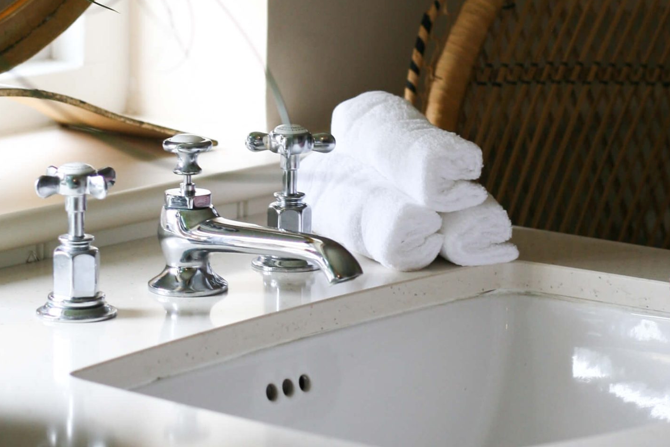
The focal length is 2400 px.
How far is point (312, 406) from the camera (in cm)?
164.0
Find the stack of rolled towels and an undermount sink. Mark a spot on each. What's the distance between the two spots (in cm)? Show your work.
Stack of rolled towels: at (403, 189), depth ~ 173.4 cm
Undermount sink: at (440, 369), depth ~ 171.9 cm
Offset in the image plane ~ 13.0 cm
Depth offset = 173.4 - 171.9 = 1.5 cm
Total distance = sqrt(offset in the image plane**2 + depth offset**2) = sqrt(13.0**2 + 1.5**2) = 13.1 cm
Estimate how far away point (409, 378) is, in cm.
169.8
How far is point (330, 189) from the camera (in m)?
1.787
